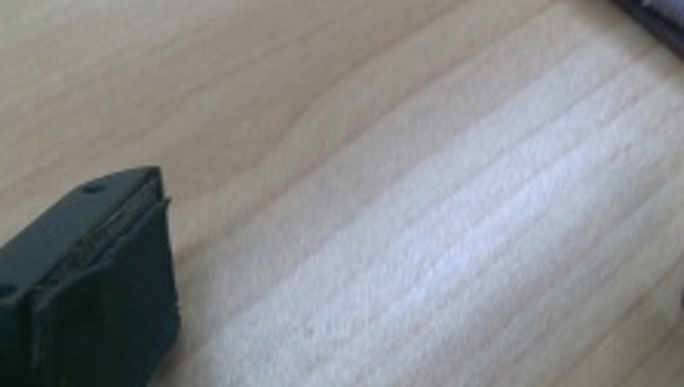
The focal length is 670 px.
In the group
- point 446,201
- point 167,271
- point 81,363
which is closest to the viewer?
point 81,363

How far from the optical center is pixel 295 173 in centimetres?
11.7

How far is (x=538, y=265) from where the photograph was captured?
10.9 centimetres

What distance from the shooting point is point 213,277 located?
0.11 meters

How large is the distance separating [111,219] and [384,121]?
56 mm

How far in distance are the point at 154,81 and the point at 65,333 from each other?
0.07m

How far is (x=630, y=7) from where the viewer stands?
0.430 ft

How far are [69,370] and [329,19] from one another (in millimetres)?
86

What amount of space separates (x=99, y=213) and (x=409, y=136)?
5.9 centimetres

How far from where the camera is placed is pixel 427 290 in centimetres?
10.7

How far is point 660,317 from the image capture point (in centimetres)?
10.4

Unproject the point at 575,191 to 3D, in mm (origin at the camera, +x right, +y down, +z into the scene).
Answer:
(41, 0, 115)

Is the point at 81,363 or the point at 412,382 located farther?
the point at 412,382

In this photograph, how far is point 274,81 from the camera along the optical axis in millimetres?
126

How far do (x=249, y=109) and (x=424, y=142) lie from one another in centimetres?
3.2

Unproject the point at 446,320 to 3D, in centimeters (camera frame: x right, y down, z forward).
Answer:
(1.7, 2.0, 10.5)

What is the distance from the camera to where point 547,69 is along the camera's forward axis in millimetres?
127

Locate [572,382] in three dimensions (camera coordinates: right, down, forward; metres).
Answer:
(0.036, 0.029, 0.100)

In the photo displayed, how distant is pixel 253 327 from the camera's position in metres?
0.10

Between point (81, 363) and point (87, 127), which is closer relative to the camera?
point (81, 363)

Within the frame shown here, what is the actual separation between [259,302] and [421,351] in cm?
2.7

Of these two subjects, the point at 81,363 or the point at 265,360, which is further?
the point at 265,360

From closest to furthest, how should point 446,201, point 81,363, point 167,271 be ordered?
point 81,363 → point 167,271 → point 446,201
